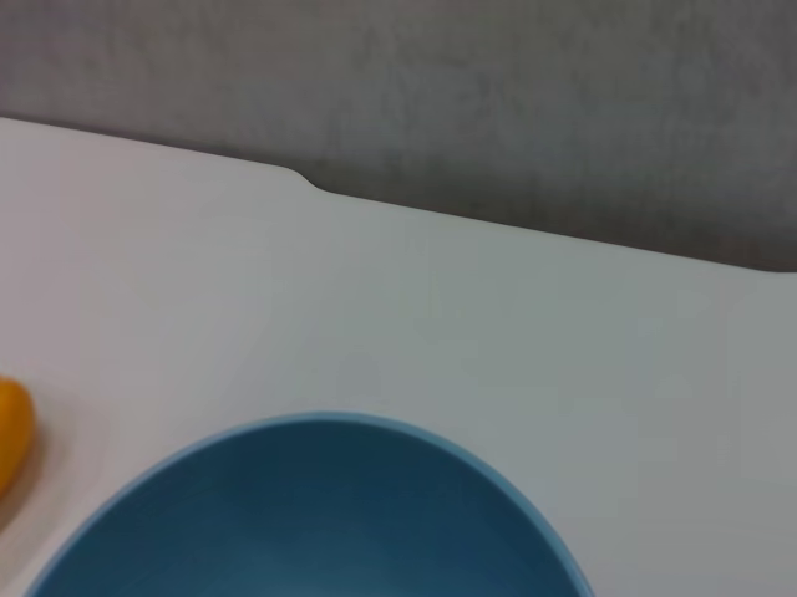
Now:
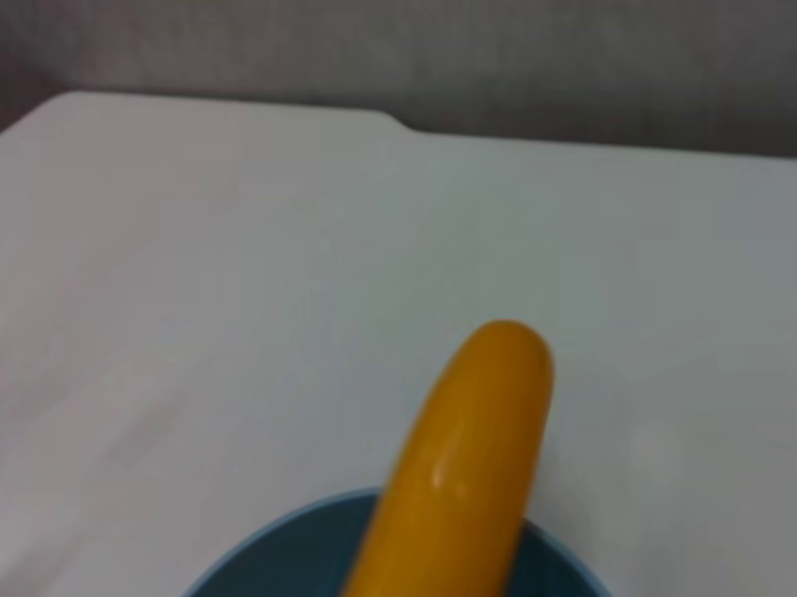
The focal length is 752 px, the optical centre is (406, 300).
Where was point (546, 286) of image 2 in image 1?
[435, 342]
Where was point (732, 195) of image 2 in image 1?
[603, 277]
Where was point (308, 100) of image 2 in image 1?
[219, 149]
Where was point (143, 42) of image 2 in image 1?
[56, 73]
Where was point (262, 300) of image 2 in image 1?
[155, 334]
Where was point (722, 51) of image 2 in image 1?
[602, 151]
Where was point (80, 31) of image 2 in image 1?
out of view
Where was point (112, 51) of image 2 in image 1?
[21, 78]
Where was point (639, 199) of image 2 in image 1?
[523, 273]
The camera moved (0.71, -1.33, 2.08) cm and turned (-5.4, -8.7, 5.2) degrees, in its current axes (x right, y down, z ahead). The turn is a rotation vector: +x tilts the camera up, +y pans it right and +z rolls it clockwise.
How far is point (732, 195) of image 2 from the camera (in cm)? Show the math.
Same point in image 1: (603, 277)
Lens distortion: small
With the camera's turn undone = (603, 277) rotated by (5.4, 8.7, -5.2) degrees = (727, 178)
Shift in y = 178 − 195 = -17 px
Pixels from centre = 178 − 300 = -122 px
Depth = (focal length × move down − pixels from centre × move ahead) / shift = (752 × (-1.33) − (-122) × 2.08) / (-17) = (-1000.16 − (-253.76)) / (-17) = -746.4 / (-17) = 43.9 cm
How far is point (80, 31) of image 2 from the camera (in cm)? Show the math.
Same point in image 1: out of view, so can't triangulate
Depth ≈ 75.8 cm
